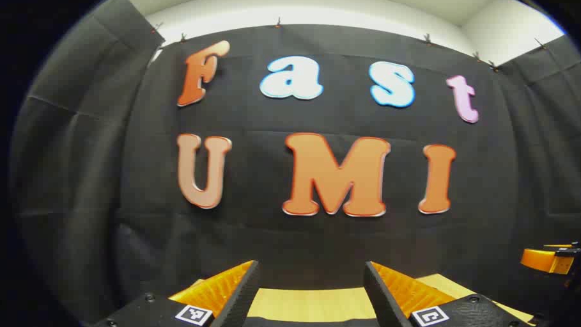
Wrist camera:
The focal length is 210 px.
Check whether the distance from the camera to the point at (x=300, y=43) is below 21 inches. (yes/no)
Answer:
No
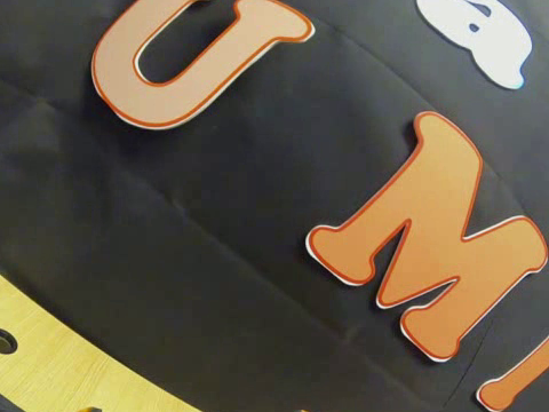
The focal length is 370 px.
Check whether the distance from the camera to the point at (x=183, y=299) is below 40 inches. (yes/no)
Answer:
Yes
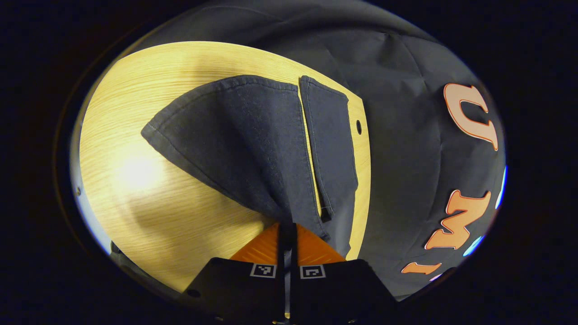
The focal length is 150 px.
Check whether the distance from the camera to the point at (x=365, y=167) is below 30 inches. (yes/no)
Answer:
Yes
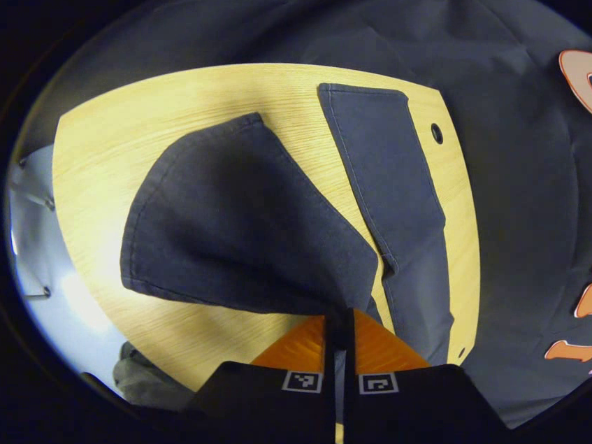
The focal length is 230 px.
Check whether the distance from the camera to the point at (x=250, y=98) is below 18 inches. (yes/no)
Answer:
Yes
